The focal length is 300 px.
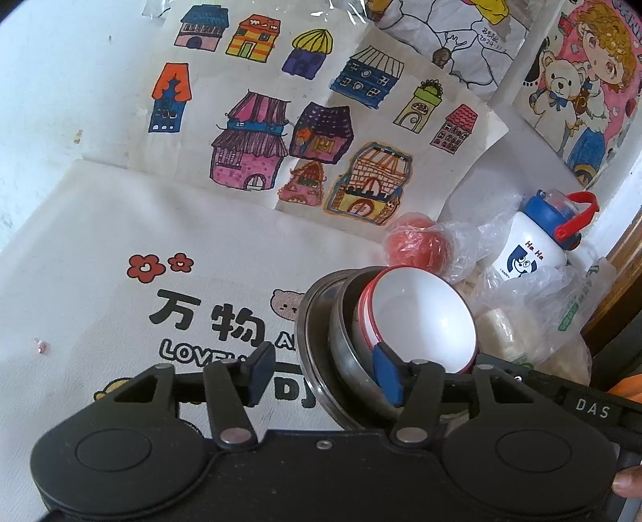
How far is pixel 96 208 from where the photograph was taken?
0.737 feet

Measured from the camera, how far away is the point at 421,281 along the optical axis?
0.715ft

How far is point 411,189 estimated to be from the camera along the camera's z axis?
346 millimetres

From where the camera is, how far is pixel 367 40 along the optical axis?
220 millimetres

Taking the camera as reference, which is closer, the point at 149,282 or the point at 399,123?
the point at 149,282

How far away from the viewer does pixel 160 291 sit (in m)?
0.205

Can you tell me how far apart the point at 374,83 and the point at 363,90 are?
0.014 metres

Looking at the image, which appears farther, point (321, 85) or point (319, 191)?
point (319, 191)

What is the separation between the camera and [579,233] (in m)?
0.304

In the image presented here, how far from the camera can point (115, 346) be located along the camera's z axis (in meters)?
0.159

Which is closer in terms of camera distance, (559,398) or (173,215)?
(559,398)

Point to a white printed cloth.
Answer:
[120, 241]

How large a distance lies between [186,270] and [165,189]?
12.1 cm

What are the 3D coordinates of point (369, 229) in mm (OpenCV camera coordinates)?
(58, -57, 369)

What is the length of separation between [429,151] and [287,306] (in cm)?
23.8

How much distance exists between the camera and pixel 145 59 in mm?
203

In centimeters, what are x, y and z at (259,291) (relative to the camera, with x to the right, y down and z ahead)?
(-5.4, 1.4, 24.9)

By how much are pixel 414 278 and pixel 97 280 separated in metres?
0.245
